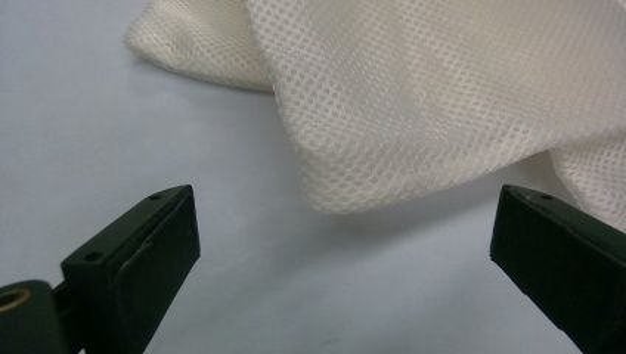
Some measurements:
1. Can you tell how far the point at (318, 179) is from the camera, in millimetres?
115
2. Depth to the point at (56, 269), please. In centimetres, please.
13.2
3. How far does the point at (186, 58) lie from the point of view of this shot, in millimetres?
178
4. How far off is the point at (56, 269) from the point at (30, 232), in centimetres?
2.2
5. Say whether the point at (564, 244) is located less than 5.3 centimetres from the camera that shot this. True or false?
false
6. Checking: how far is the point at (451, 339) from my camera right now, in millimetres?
141
